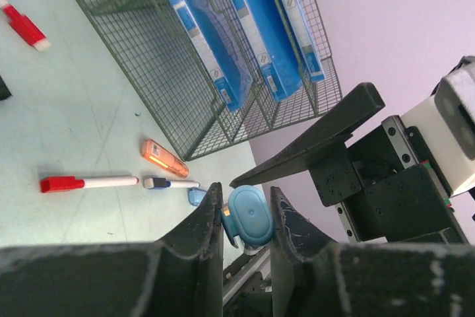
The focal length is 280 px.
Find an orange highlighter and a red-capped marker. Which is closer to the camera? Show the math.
Orange highlighter: at (156, 154), depth ≈ 36.7 cm
Red-capped marker: at (55, 184), depth ≈ 24.0 cm
Depths: 24.0 < 36.7
Answer: red-capped marker
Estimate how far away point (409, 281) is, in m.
0.03
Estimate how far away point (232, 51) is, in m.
0.41
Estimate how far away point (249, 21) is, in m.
0.33
